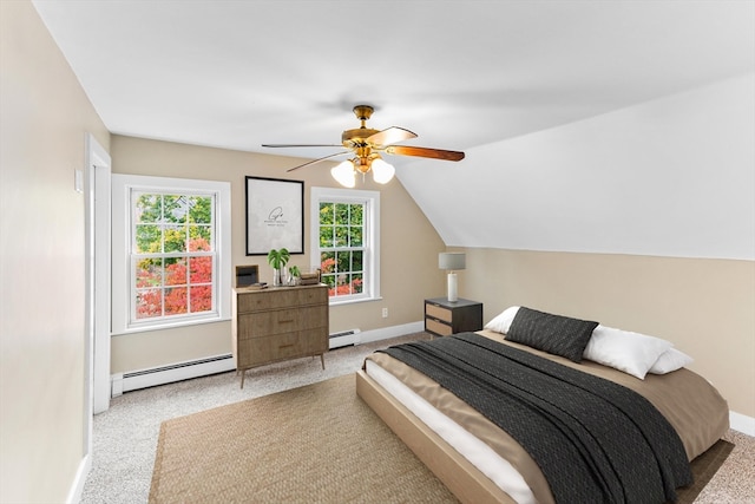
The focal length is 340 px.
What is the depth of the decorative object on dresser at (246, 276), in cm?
363.7
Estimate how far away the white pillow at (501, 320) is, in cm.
335.2
